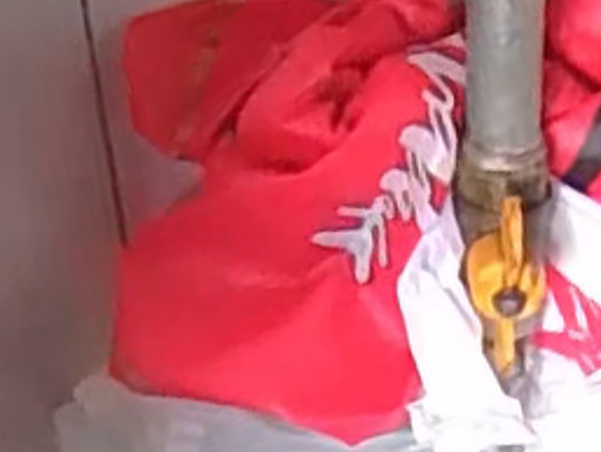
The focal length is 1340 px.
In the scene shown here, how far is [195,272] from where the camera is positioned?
1.474 feet

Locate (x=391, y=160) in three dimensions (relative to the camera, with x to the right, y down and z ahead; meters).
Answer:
(0.027, -0.019, 0.399)

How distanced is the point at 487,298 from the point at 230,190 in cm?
8.7

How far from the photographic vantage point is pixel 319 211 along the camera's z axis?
16.21 inches

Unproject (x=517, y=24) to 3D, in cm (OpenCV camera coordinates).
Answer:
(6.0, -5.5, 37.1)

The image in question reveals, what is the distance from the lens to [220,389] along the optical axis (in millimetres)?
418

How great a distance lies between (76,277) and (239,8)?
126mm

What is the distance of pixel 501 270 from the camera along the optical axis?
380 mm

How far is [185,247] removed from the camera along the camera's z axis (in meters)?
0.446

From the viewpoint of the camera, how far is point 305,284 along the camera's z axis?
1.449 feet

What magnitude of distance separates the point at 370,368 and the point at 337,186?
0.063 meters

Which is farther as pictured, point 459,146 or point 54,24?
point 54,24

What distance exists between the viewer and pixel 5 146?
477 mm

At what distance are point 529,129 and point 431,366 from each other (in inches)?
3.17

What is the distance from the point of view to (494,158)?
15.36 inches

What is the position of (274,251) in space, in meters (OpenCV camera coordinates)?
(-0.008, 0.008, 0.429)

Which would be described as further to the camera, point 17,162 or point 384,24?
point 17,162

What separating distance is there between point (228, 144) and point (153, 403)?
0.100 m

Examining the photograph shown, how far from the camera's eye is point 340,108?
39.3 cm

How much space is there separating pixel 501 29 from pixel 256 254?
112mm
